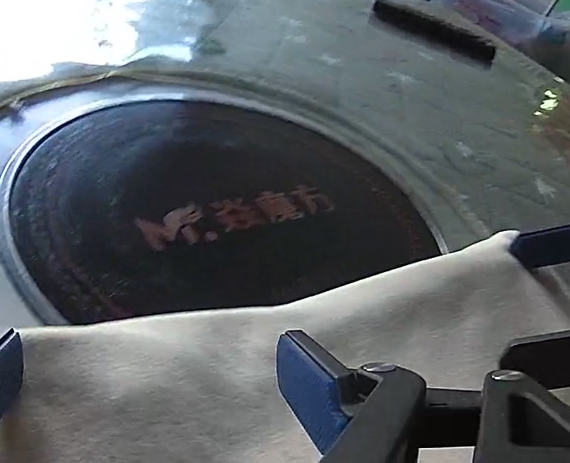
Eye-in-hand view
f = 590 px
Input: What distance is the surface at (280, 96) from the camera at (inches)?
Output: approximately 16.1 in
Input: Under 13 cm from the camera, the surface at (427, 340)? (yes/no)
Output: no
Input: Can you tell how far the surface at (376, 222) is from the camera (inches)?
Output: approximately 12.6 in
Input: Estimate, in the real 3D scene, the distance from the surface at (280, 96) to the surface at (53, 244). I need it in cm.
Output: approximately 22.1 cm
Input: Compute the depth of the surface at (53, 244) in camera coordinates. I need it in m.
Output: approximately 0.236 m
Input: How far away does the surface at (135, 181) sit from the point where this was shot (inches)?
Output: approximately 11.3 in
